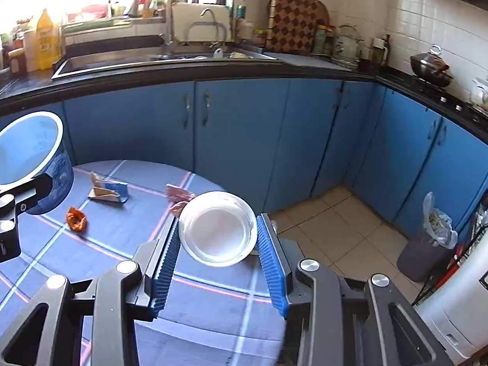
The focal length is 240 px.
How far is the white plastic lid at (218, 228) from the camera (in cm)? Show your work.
Actual span ~ 4.0 cm
Edges: (218, 191), (218, 266)
Span in the image = 266 - 191 = 75 px
Distance = focal length * actual span / span in the image = 240 * 4.0 / 75 = 12.8 cm
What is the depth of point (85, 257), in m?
0.318
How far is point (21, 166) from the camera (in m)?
0.176
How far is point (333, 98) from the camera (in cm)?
99.6
